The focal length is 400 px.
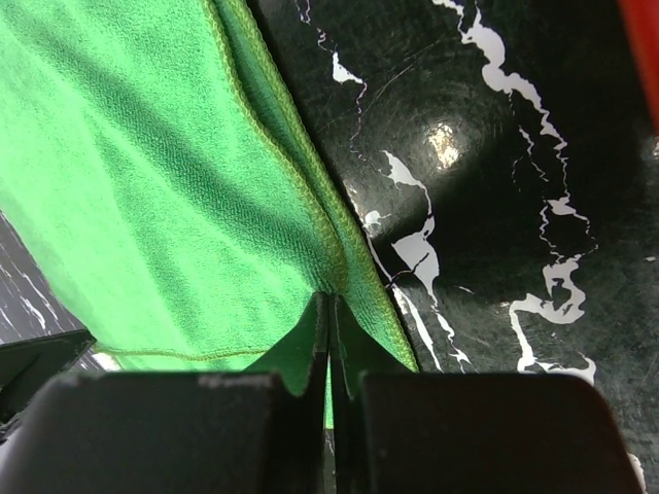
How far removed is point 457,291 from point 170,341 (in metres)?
0.188

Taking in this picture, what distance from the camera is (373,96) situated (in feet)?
0.383

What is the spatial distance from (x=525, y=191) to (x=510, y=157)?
10 mm

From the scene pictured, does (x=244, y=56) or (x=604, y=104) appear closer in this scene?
(x=604, y=104)

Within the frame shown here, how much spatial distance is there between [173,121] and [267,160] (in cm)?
4.6

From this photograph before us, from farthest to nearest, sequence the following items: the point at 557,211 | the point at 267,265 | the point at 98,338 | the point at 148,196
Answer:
the point at 98,338
the point at 148,196
the point at 267,265
the point at 557,211

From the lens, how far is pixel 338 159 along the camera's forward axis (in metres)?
0.133

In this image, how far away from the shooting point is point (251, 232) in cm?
15.5

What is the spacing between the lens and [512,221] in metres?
0.113

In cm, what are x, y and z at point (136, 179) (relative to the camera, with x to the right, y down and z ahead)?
(-9.1, -3.3, 18.4)

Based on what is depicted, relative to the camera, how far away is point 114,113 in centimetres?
16.5

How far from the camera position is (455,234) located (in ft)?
0.405

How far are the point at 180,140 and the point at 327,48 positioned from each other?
0.073 m

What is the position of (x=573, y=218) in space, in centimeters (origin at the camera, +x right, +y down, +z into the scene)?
(6.2, -0.9, 10.4)

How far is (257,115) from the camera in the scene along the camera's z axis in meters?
0.136

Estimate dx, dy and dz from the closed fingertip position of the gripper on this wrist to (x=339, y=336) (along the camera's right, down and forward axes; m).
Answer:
(0.003, 0.002, -0.047)

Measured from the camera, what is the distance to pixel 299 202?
141 mm

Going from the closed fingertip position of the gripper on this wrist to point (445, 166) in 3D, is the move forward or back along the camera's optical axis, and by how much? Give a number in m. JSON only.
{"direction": "back", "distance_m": 0.034}

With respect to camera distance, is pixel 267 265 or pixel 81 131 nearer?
pixel 267 265

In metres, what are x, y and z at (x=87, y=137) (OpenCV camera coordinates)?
(-0.117, -0.054, 0.190)

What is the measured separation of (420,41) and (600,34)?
0.131 ft

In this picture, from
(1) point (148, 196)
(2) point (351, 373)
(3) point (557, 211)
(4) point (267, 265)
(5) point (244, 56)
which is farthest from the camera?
(1) point (148, 196)

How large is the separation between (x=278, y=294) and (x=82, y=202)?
0.458ft

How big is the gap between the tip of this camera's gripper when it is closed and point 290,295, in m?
0.023

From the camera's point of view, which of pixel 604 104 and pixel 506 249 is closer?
pixel 604 104

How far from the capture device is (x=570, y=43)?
8.7 cm

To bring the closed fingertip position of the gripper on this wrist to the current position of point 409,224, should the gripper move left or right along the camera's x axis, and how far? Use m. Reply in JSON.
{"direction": "right", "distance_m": 0.026}
